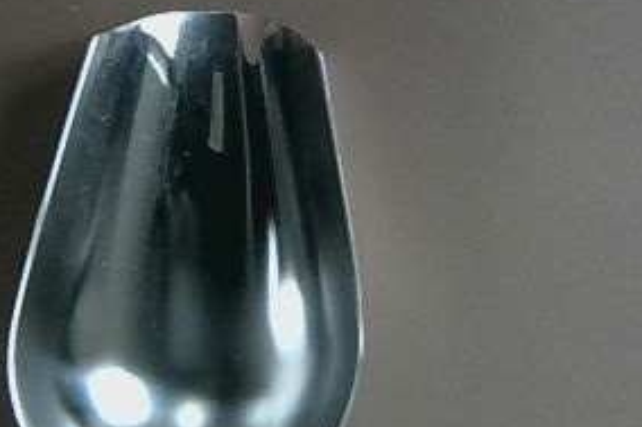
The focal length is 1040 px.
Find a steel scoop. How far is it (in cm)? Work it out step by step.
Location: (186, 335)
Edges: (23, 280), (360, 347)
Size in pixels = √((360 − 23)² + (347 − 280)²) = 344 px
Real size ≈ 9.5 cm
Distance from the camera = focal length × real size / size in pixels = 1040 × 9.5 / 344 = 28.7 cm
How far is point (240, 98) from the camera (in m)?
0.309
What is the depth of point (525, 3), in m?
0.323
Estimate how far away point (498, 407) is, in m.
0.318
